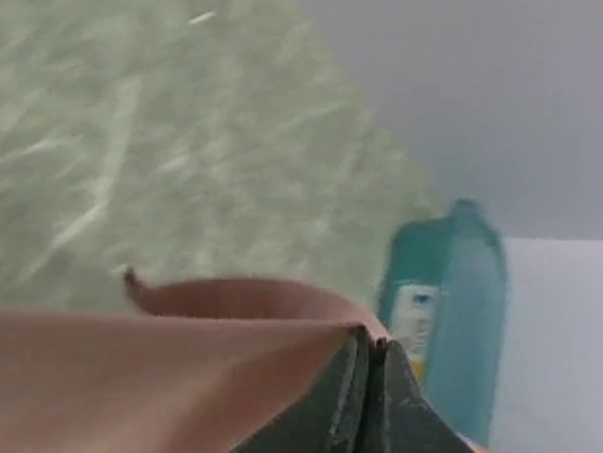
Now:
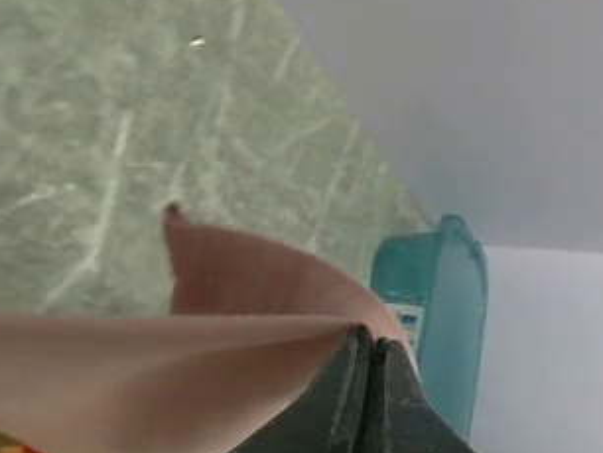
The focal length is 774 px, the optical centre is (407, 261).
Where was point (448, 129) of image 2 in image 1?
[458, 112]
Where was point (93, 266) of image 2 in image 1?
[100, 216]
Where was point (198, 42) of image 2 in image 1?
[203, 18]
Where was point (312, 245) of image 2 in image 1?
[322, 223]
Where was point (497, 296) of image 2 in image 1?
[519, 286]
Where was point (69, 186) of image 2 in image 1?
[74, 142]
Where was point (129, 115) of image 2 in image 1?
[135, 80]
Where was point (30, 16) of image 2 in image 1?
out of view
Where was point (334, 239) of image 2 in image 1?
[346, 219]
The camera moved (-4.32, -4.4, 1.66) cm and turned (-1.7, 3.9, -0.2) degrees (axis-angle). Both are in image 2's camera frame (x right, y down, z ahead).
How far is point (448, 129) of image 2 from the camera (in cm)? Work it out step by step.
Same point in image 1: (458, 112)
Lens distortion: small
Corrected for the turn = (458, 112) rotated by (1.7, -3.9, 0.2) degrees = (406, 88)
Shift in x = 406 - 448 = -42 px
Pixels from centre = 406 - 407 = -1 px
Depth = (focal length * move right - pixels from centre * move ahead) / shift = (774 * (-4.32) - (-1) * 1.66) / (-42) = (-3343.68 - (-1.66)) / (-42) = -3342.02 / (-42) = 79.6 cm
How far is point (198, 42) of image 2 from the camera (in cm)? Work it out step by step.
Same point in image 1: (203, 18)
Lens distortion: small
Corrected for the turn = (203, 18) rotated by (1.7, -3.9, 0.2) degrees = (144, -14)
Shift in y = -14 - 42 = -56 px
Pixels from centre = -14 - 261 = -275 px
Depth = (focal length * move down - pixels from centre * move ahead) / shift = (774 * (-4.4) - (-275) * 1.66) / (-56) = (-3405.6 - (-456.5)) / (-56) = -2949.1 / (-56) = 52.7 cm
